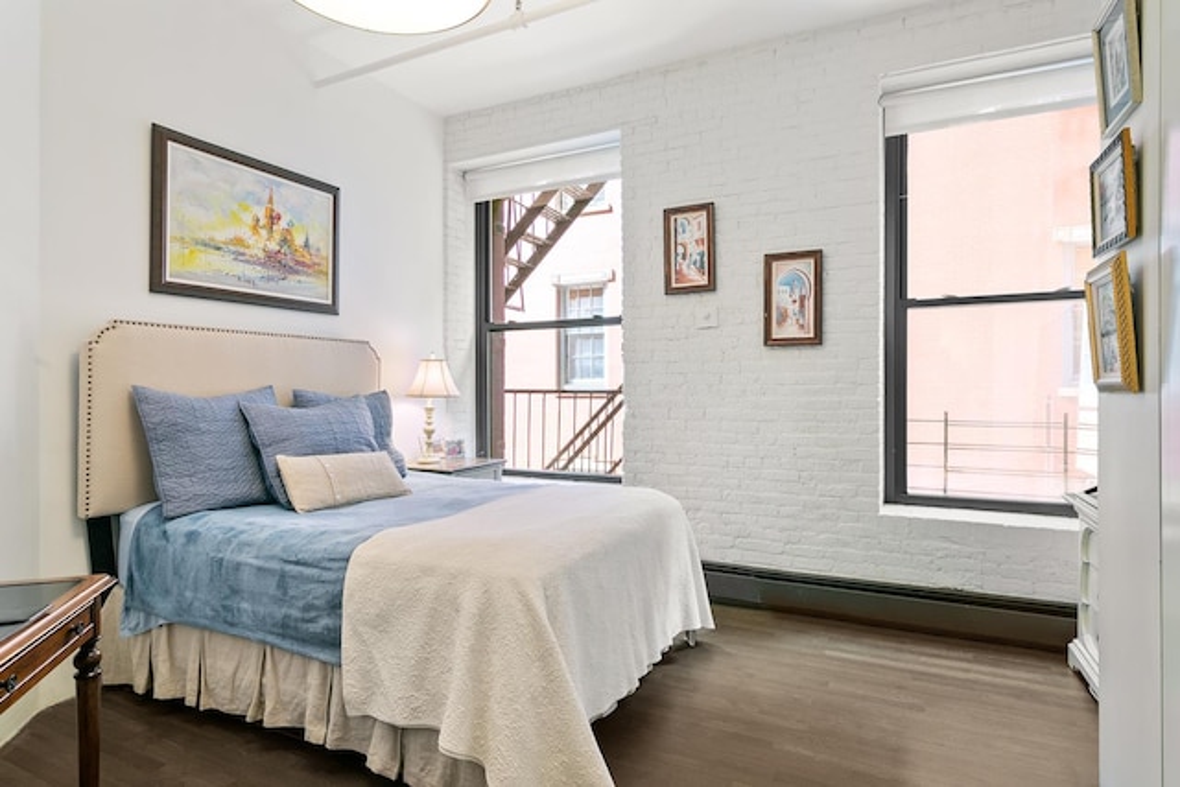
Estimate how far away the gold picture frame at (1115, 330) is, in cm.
150.3
